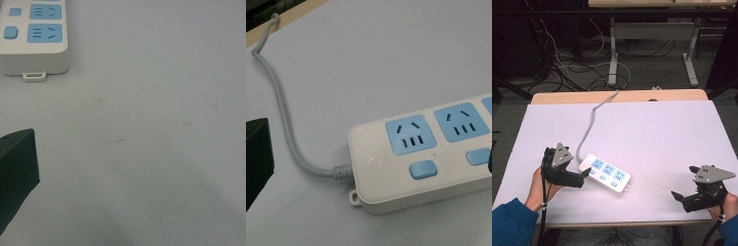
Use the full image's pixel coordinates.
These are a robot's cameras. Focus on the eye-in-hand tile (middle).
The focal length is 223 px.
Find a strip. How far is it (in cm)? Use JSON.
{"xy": [450, 149], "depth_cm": 16.5}
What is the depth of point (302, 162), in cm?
20.5
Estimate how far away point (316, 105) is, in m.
0.260
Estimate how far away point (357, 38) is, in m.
0.326
